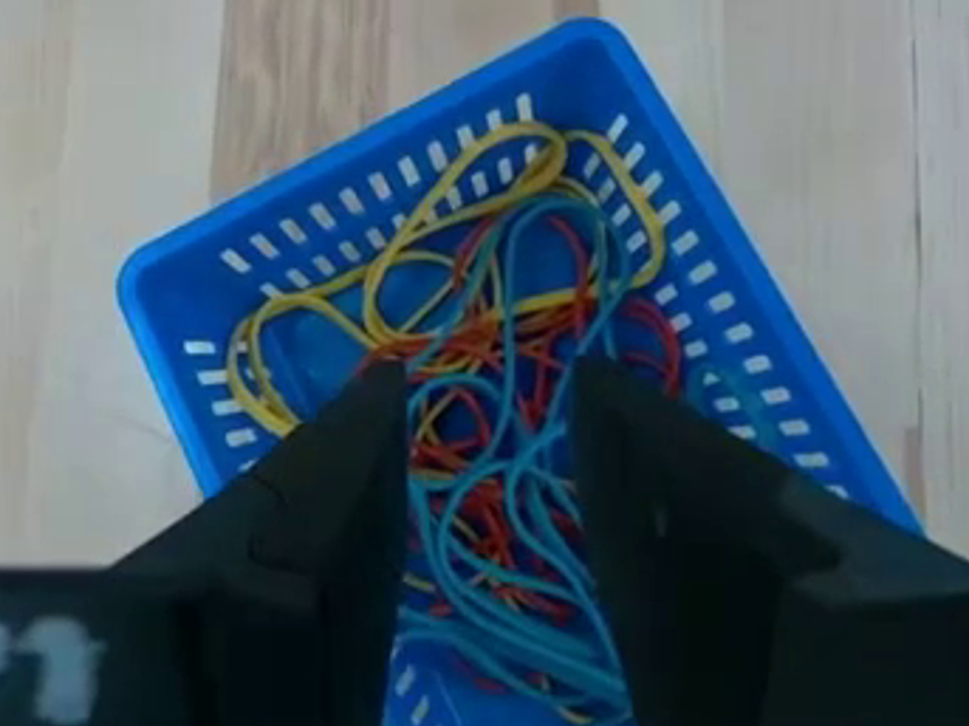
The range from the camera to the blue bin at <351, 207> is 20.1 centimetres.
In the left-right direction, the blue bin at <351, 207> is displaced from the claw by 2.4 centimetres left.
